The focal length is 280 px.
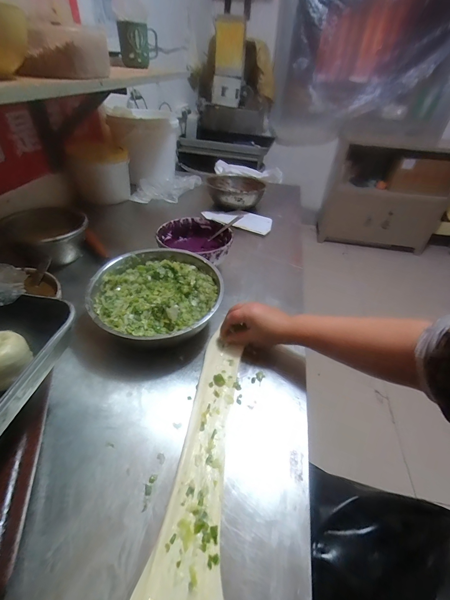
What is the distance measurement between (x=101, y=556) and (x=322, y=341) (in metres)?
0.374

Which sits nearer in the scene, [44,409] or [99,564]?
[99,564]

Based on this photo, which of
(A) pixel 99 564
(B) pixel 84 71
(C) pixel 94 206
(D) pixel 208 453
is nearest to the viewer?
(A) pixel 99 564

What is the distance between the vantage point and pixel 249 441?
38.9 cm

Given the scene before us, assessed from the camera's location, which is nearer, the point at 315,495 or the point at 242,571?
the point at 242,571

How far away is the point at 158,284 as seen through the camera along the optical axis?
56.4 centimetres

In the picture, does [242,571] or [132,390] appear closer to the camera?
[242,571]

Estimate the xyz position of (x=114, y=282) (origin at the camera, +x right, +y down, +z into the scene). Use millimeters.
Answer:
(-217, -33, 551)

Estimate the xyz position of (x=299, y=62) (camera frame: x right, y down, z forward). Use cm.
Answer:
(59.7, -189.1, 224.0)

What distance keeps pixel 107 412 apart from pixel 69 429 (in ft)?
0.162

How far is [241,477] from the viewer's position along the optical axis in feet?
1.152

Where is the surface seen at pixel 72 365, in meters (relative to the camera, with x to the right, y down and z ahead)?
(-0.250, 0.108, 0.460)

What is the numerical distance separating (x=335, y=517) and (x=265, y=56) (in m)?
2.404

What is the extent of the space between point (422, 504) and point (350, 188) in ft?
8.098

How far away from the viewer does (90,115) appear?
0.992 m

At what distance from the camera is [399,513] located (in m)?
0.374

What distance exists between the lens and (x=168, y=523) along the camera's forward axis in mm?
311

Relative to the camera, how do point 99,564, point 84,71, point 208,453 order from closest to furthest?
point 99,564 < point 208,453 < point 84,71

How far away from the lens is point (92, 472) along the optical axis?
0.345 m

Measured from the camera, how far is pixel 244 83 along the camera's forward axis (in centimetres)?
195.7

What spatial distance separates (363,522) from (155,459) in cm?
28.6

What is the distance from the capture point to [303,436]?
39.8cm
